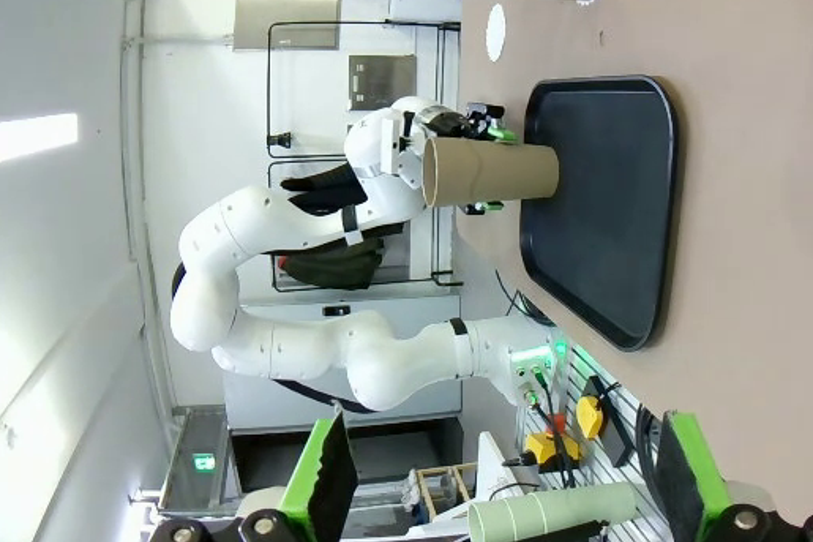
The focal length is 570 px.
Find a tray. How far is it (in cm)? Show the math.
Pixel: (594, 242)
Edges: (592, 326), (604, 78)
Apparent size = sqrt((604 - 592)**2 + (326 - 78)**2) = 248 px
Real size ~ 26.3 cm
Depth = focal length * real size / apparent size = 570 * 26.3 / 248 = 60.4 cm
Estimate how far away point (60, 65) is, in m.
2.303
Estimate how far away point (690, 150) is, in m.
0.451
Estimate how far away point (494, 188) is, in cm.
68.0
